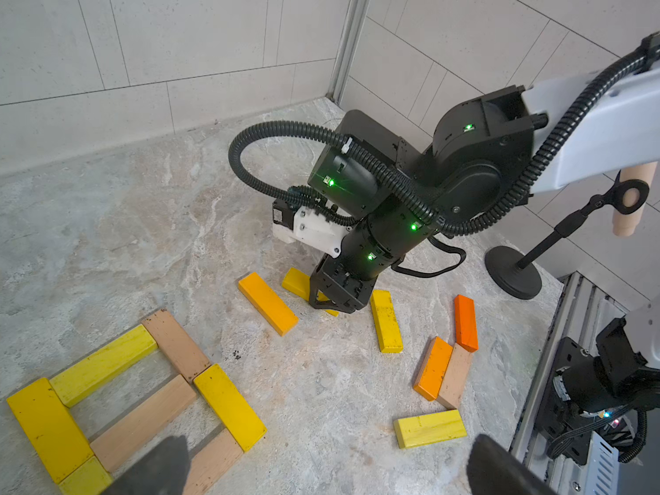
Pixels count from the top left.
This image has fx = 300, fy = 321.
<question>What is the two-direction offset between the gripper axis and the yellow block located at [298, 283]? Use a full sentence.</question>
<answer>The alignment correction needed for the yellow block located at [298, 283] in the gripper frame is 41 millimeters left and 110 millimeters down.</answer>
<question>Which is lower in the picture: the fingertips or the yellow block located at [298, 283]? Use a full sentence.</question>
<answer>In the picture, the fingertips appear lower than the yellow block located at [298, 283].</answer>
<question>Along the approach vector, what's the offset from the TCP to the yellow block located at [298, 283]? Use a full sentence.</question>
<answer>Moving straight along its axis, the tool tip reaches the level of the yellow block located at [298, 283] after 305 millimeters.</answer>
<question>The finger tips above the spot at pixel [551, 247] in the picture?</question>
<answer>No.</answer>
